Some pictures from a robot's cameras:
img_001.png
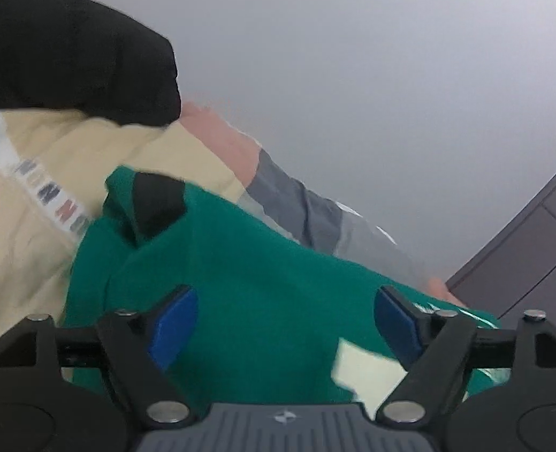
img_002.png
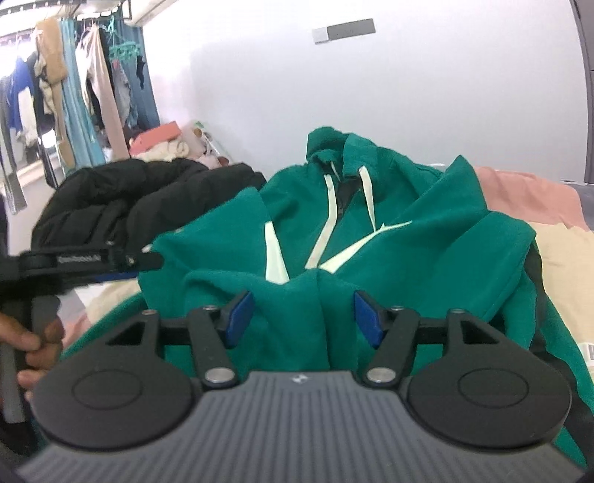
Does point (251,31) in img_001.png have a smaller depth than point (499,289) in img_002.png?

No.

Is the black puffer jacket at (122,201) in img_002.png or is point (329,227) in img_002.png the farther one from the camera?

The black puffer jacket at (122,201) in img_002.png.

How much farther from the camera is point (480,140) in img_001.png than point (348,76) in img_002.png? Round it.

0.2 meters.

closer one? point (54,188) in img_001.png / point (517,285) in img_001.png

Point (54,188) in img_001.png.

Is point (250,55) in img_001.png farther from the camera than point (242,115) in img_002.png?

No.

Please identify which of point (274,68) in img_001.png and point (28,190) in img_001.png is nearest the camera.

Point (28,190) in img_001.png.

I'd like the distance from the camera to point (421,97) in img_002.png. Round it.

1.2 meters.

